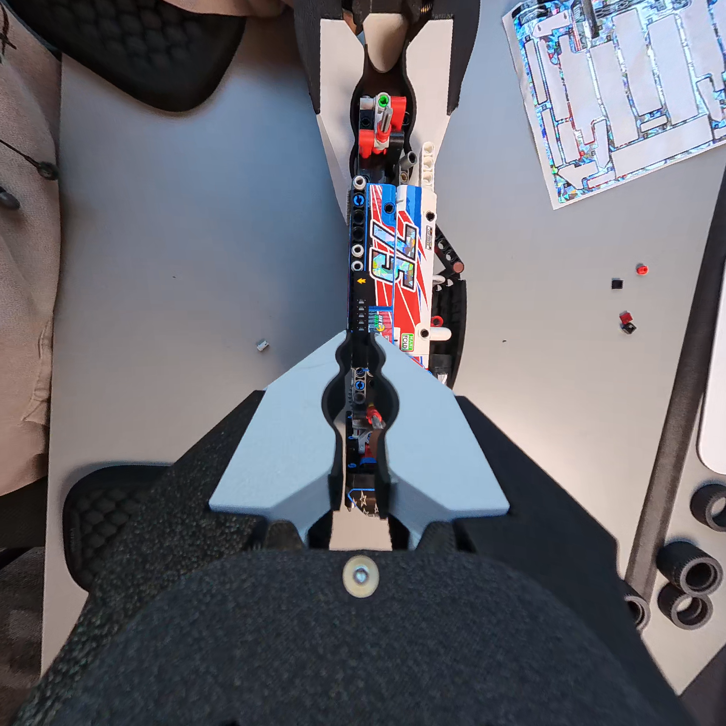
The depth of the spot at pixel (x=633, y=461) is 29.8 cm.
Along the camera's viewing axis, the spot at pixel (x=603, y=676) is 4.0 cm out.
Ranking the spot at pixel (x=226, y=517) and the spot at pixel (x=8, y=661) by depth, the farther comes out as the spot at pixel (x=8, y=661).
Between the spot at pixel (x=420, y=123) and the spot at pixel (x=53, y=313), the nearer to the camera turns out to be the spot at pixel (x=420, y=123).
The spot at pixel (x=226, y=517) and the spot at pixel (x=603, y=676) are 6.4 cm apart.
